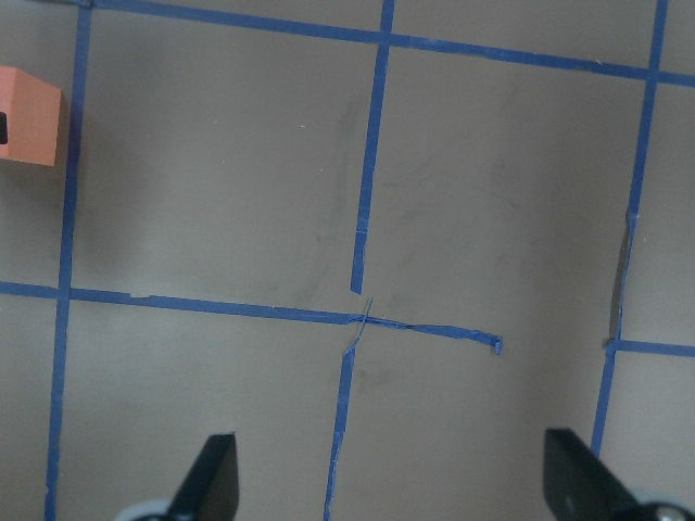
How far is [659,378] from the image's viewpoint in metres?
0.466

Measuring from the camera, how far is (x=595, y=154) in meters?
0.441

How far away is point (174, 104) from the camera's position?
415 millimetres

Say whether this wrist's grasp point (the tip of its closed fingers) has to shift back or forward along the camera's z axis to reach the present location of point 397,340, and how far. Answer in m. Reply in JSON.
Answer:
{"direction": "forward", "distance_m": 0.287}

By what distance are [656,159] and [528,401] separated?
24.4 centimetres

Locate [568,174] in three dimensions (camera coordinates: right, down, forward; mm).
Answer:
(192, -77, 441)

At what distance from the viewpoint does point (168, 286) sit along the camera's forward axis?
430 mm

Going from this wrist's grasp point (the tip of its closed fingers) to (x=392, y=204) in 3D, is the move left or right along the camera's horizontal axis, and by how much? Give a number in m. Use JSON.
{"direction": "right", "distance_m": 0.025}

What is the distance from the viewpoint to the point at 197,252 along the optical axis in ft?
1.405

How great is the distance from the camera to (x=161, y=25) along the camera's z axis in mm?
408

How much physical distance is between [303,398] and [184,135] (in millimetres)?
248

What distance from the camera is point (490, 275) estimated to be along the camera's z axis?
446 millimetres

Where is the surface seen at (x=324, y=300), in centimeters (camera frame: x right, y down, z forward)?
(-2.2, 3.3, 43.9)

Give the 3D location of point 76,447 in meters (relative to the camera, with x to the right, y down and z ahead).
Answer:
(-0.238, 0.162, 0.438)

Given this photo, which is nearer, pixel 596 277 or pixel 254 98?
pixel 254 98

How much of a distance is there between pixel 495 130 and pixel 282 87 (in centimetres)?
18.5

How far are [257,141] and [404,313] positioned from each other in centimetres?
19.4

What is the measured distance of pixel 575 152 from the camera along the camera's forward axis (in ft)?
1.443

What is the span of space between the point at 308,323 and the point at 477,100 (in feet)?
0.789

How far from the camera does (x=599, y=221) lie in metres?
0.448

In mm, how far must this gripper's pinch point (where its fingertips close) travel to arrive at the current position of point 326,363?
288

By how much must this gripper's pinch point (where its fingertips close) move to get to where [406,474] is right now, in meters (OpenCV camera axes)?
(0.041, 0.137, 0.300)

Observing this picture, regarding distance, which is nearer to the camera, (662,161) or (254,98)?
(254,98)

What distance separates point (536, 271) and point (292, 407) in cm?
24.8

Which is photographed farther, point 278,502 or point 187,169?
point 278,502
